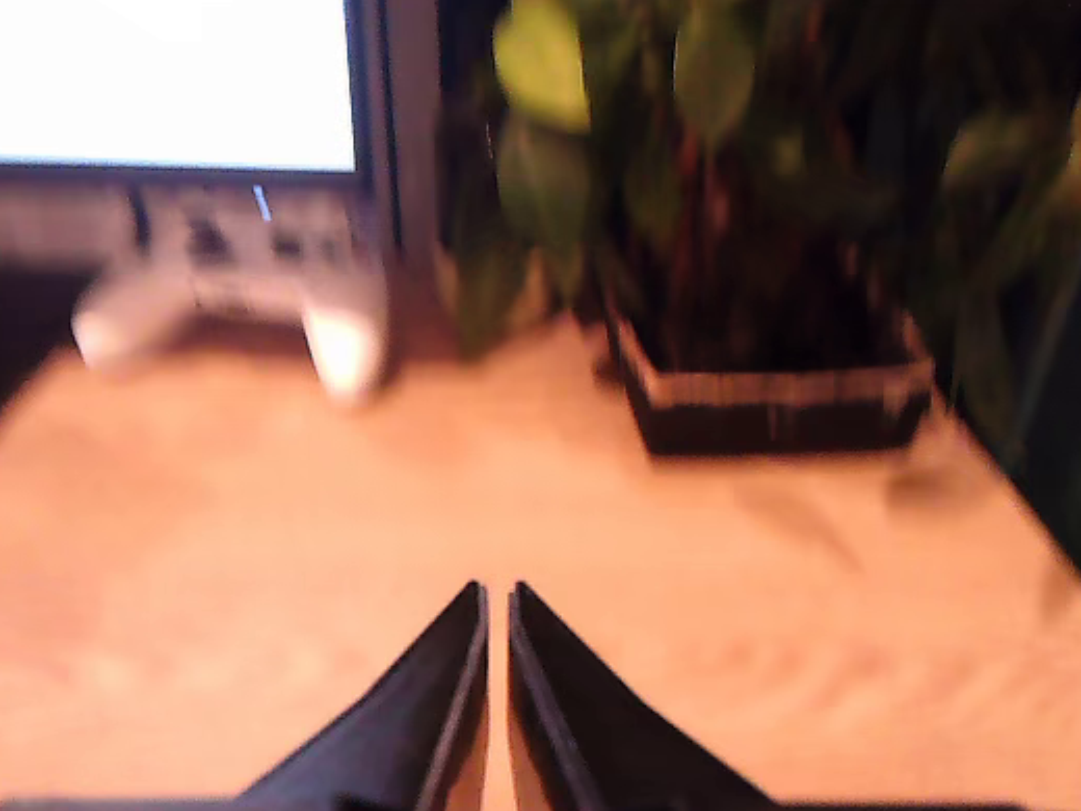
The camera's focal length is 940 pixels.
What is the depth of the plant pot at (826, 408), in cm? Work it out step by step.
Physical size ≈ 13.0 cm
Edges: (623, 376), (932, 392)
Apparent size = √((932 − 623)² + (392 − 376)²) = 309 px
Depth = focal length × physical size / apparent size = 940 × 13.0 / 309 = 39.5 cm
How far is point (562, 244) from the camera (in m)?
0.39
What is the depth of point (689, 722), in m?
0.31
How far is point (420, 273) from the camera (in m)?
0.58
